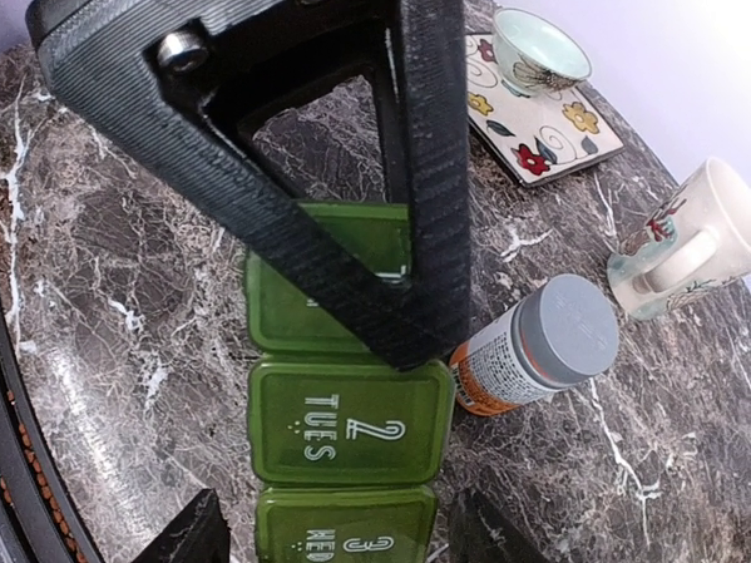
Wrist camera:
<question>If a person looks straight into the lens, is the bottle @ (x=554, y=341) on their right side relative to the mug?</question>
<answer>Yes</answer>
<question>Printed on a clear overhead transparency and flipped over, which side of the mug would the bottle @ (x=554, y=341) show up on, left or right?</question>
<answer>Right</answer>
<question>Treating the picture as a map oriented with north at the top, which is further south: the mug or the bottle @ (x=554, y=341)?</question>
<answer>The bottle</answer>
